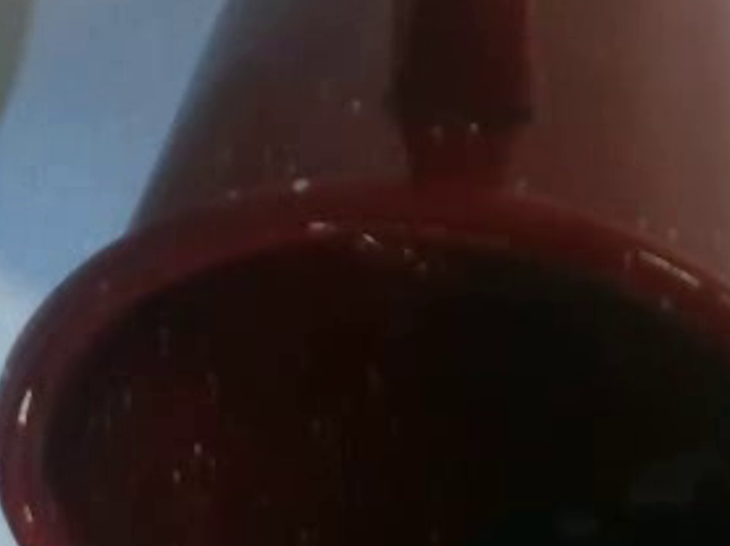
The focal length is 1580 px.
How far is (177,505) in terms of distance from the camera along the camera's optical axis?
20.0 cm

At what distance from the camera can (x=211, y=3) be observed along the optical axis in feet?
0.863

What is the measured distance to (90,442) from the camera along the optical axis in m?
0.185

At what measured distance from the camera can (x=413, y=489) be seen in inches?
8.47

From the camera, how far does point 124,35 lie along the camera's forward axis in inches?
10.45

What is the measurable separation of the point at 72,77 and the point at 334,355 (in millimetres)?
82

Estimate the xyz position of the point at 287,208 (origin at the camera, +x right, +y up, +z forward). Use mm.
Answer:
(-7, 6, 139)

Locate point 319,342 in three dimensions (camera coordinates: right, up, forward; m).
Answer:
(-0.006, -0.009, 0.216)

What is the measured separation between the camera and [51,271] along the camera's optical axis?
28.8cm

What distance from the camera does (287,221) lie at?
0.139 meters

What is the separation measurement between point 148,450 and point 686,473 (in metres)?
0.077

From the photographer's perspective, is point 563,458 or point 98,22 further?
point 98,22

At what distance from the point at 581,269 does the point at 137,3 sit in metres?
0.143

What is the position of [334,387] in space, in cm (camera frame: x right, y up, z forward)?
(-0.4, -1.5, 21.7)

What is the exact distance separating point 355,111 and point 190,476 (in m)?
0.071

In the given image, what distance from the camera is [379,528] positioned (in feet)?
0.698

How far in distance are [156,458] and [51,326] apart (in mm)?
49

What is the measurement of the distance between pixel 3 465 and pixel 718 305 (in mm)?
74

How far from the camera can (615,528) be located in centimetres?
13.7
